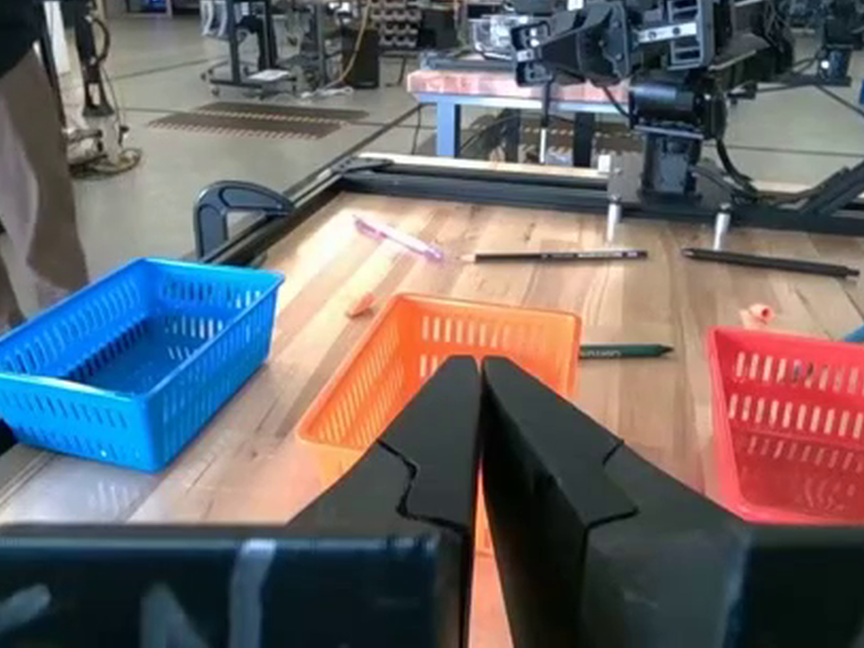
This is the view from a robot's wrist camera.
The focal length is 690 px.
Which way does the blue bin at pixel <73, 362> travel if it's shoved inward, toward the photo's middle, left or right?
right
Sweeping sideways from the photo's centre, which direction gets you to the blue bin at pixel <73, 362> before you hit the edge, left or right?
left
